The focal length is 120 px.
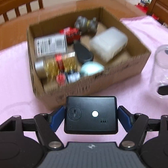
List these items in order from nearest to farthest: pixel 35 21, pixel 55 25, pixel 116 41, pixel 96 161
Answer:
pixel 96 161 < pixel 116 41 < pixel 55 25 < pixel 35 21

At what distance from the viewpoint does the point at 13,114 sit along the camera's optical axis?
0.254m

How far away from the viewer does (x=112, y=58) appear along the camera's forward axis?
0.309 metres

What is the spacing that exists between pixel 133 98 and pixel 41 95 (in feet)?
0.651

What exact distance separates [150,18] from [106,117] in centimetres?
52.4

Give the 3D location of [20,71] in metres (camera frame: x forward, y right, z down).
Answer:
(0.314, -0.176, -0.034)

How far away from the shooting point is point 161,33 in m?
0.390

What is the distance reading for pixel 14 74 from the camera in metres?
0.310

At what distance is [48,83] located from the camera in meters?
0.278

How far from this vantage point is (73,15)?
1.147ft

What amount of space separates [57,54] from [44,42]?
48 millimetres

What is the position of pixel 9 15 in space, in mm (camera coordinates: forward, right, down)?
(1388, -1114, -981)

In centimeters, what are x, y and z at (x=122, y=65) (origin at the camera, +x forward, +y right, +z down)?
(22.6, 7.3, -3.4)

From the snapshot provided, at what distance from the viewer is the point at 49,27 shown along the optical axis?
0.352 meters

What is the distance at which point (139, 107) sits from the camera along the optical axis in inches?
10.13

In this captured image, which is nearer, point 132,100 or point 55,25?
point 132,100

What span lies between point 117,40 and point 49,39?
17.7cm

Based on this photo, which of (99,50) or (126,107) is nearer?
(126,107)

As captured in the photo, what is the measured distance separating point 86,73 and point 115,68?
6.9 centimetres

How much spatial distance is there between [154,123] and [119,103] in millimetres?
178

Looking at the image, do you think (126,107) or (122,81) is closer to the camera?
(126,107)

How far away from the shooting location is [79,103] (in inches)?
5.97

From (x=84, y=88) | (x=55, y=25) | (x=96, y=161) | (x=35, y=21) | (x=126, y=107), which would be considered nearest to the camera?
(x=96, y=161)
